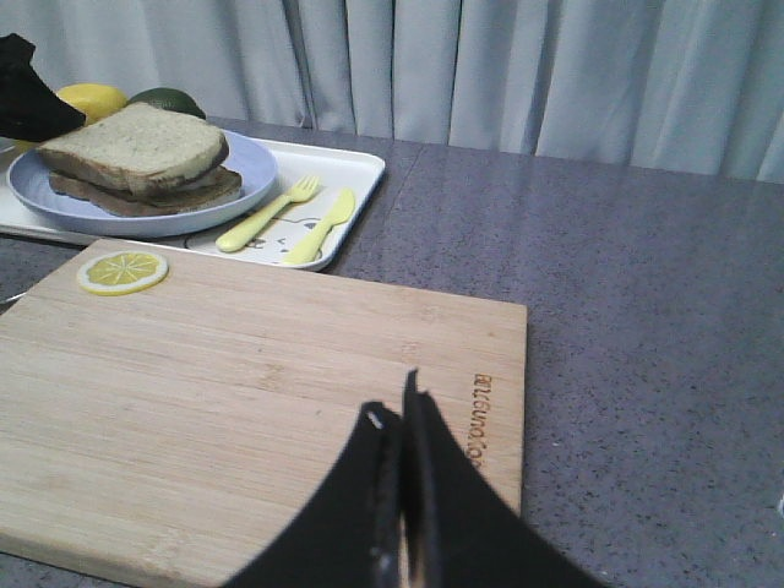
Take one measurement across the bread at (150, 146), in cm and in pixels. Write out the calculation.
Real span ≈ 12.0 cm
Edges: (78, 179), (207, 122)
Span in pixels = √((207 − 78)² + (179 − 122)²) = 141 px
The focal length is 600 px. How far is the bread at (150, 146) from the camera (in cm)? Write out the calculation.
Depth = focal length × real span ÷ span in pixels = 600 × 12.0 ÷ 141 = 51.1 cm
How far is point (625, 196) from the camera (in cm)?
65.4
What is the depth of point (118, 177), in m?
0.48
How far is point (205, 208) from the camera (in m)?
0.51
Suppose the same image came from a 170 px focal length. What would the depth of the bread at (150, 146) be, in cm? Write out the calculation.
Depth = focal length × real span ÷ span in pixels = 170 × 12.0 ÷ 141 = 14.5 cm
